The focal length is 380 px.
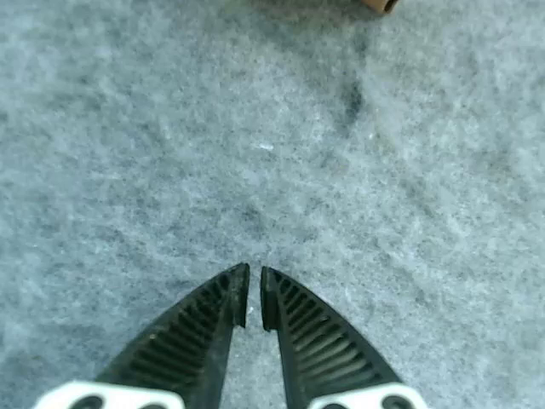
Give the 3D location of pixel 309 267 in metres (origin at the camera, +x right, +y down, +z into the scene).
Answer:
(0.010, 0.022, 0.135)

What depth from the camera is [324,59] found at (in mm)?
143

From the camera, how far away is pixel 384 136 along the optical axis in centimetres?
14.3

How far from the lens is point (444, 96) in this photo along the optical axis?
14.9 cm

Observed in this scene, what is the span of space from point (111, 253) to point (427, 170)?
115mm

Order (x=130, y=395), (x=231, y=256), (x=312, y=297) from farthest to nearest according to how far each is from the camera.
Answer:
(x=231, y=256)
(x=312, y=297)
(x=130, y=395)

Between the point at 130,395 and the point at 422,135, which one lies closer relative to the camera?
the point at 130,395

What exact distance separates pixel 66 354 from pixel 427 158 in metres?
0.141

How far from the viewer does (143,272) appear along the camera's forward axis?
0.127 metres

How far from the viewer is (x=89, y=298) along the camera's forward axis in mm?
124

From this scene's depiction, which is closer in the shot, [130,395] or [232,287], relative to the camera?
[130,395]

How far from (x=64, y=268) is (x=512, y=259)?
15.9 centimetres

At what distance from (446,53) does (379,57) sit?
28mm

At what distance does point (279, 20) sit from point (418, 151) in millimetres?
71

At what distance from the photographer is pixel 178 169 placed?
0.132m

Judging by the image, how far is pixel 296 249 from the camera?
13.5cm

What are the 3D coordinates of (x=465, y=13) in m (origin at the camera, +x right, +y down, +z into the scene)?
(0.073, -0.077, 0.154)

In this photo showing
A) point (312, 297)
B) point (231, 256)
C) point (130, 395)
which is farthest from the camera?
point (231, 256)

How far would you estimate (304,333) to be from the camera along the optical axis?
9.3 cm

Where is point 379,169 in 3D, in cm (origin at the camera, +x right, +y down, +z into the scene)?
(3.6, -1.3, 14.2)

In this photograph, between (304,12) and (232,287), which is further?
(304,12)

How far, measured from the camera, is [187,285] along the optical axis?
0.422 feet

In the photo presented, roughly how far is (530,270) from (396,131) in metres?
0.074
